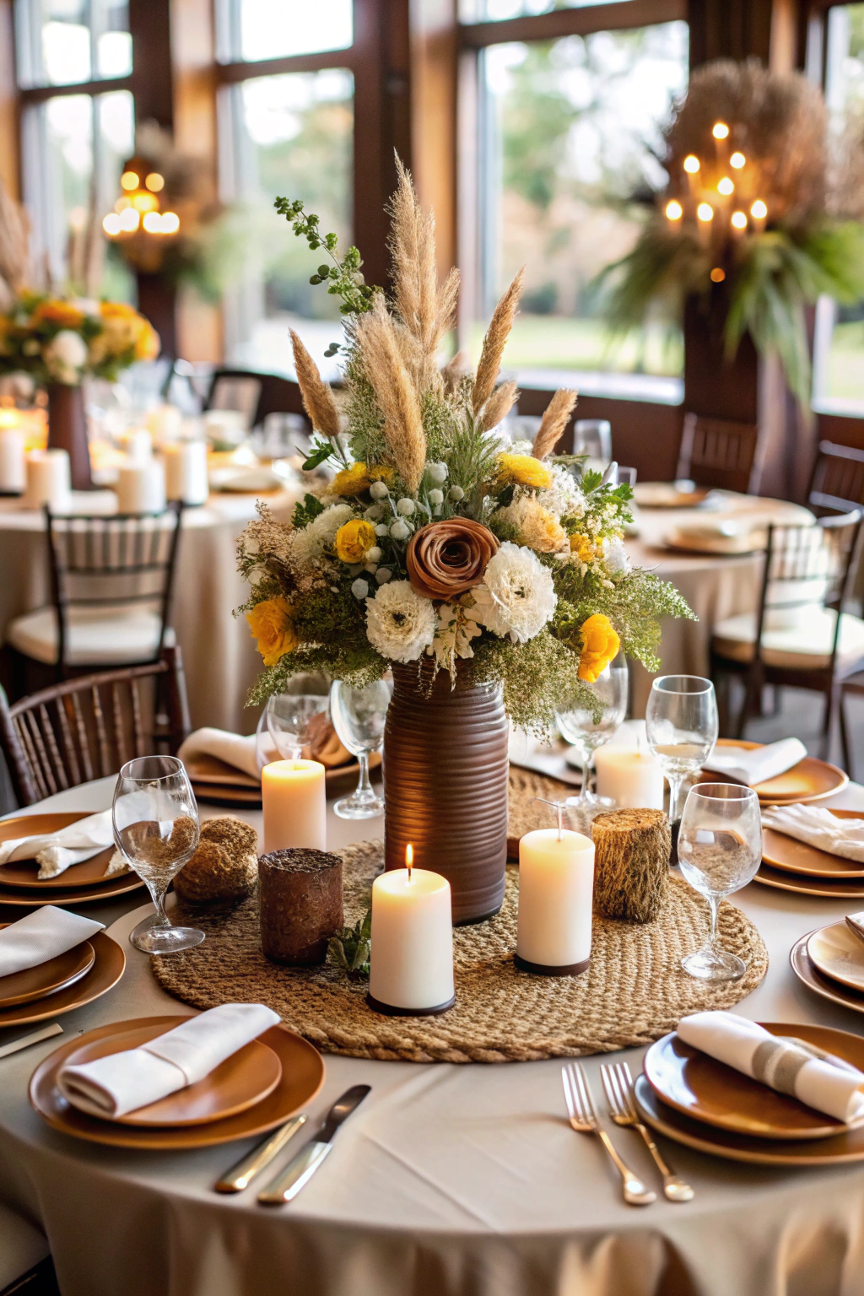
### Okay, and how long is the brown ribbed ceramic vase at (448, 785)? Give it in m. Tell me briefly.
It measures roughly 0.30m.

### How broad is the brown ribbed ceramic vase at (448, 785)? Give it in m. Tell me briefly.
Somewhere near 0.14m.

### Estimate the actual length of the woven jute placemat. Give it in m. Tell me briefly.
Roughly 0.64m.

